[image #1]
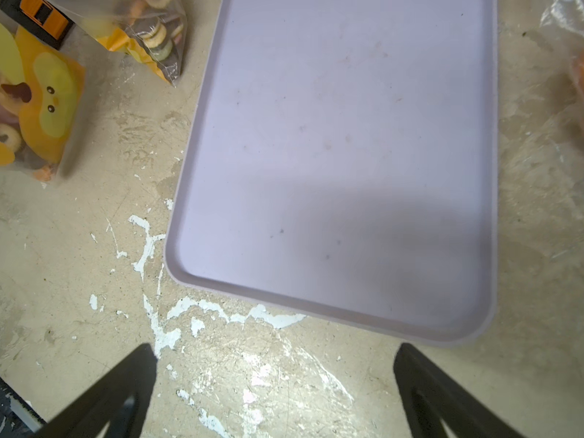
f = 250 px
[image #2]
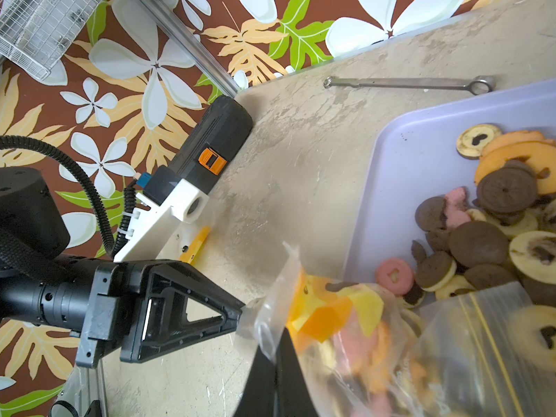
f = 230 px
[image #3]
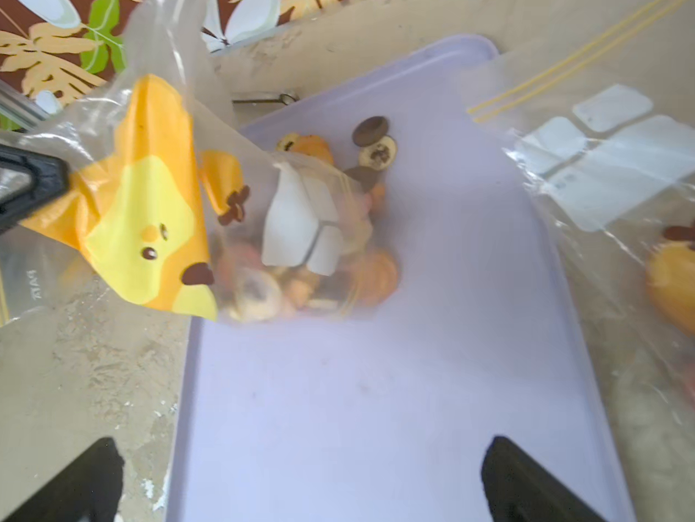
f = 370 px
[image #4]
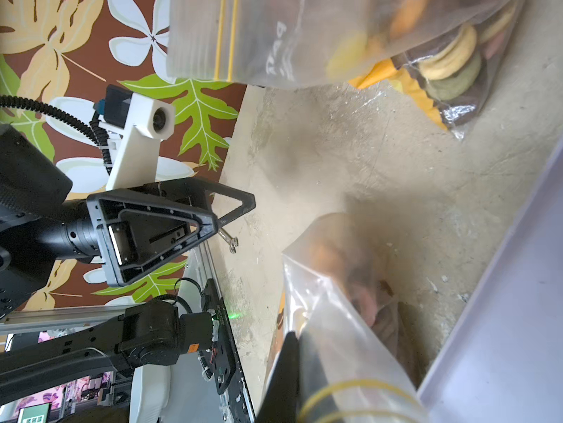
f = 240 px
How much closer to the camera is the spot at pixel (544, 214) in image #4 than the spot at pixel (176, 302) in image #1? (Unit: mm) 123 mm
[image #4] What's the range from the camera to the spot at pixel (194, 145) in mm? 595 mm
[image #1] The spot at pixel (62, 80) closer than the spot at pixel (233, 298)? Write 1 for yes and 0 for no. 0
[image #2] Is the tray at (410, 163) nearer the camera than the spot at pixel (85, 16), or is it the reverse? the tray at (410, 163)
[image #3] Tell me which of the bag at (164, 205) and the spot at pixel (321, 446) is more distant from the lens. the spot at pixel (321, 446)
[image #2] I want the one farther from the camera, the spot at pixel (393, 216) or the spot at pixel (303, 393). the spot at pixel (393, 216)
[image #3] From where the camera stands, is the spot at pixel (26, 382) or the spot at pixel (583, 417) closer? the spot at pixel (583, 417)
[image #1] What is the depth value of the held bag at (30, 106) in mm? 264 mm
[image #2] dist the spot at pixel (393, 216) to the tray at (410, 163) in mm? 58 mm
